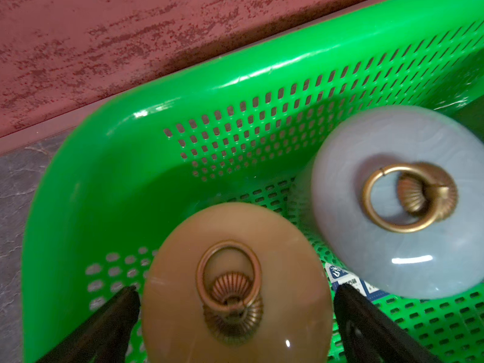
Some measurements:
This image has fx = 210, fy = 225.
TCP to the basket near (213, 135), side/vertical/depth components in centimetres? Left 1.4 cm, up 5.4 cm and forward 6.0 cm.
